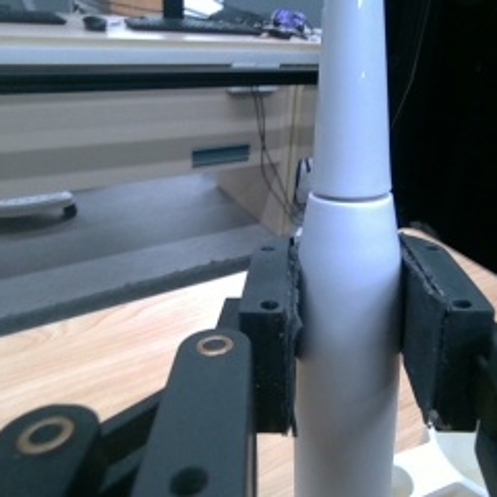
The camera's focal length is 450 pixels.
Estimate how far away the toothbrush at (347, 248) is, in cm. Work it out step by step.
Physical span ≈ 2.0 cm
Endpoints: (299, 247), (398, 250)
Span in the image = √((398 − 299)² + (250 − 247)²) = 99 px
Distance = focal length × physical span ÷ span in the image = 450 × 2.0 ÷ 99 = 9.1 cm
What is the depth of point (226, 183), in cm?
206.4
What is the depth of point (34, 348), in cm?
39.7
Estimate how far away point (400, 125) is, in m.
1.32
